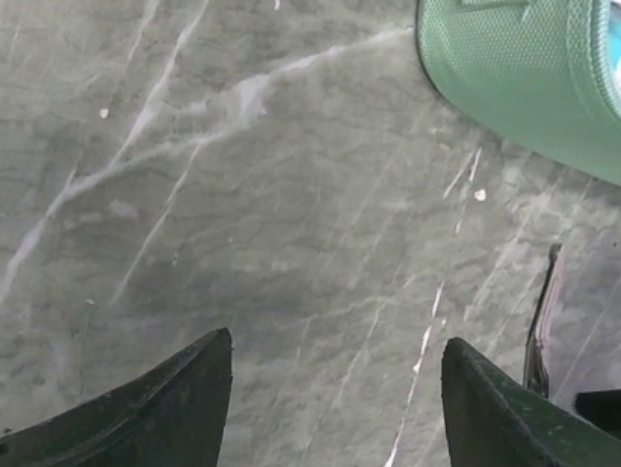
**Question:** Guess how far point (250, 449) is from the lens. Give it in centimeters. Answer in JSON.
**Answer:** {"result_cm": 23.1}

**Question:** Distance between point (250, 449) and point (591, 401) please
Give it in centimeters. Answer in JSON.
**Answer:** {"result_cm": 19.9}

**Question:** If I'm looking through this camera, how far away is point (617, 221), in centimeters? Answer in JSON.
**Answer:** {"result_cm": 33.0}

**Question:** distance camera point (336, 151)
Give it in centimeters. Answer in JSON.
**Answer:** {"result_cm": 22.5}

**Question:** Pick the farther one: point (348, 12) or point (591, 401). Answer in JSON.
**Answer:** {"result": "point (591, 401)"}

**Question:** Which lies at a shorter distance from the camera: point (173, 129) or point (390, 180)? Answer in JSON.
**Answer:** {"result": "point (173, 129)"}

**Question:** How far is point (617, 221) located from point (336, 151), in centimeters? Answer in JSON.
**Answer:** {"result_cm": 20.0}

